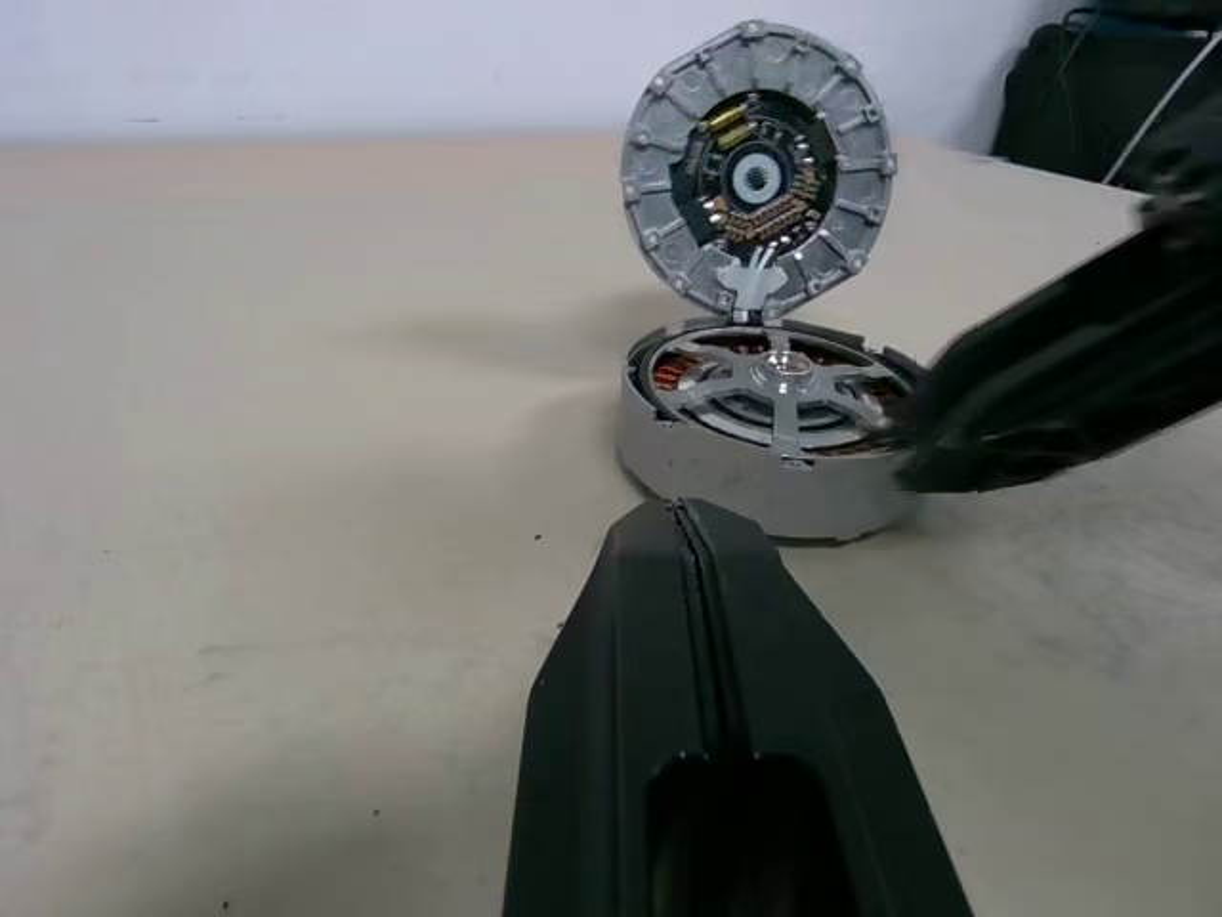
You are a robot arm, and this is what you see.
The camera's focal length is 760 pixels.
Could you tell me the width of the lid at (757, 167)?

I'd say 8.4 centimeters.

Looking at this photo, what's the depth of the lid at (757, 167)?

About 24.1 centimeters.

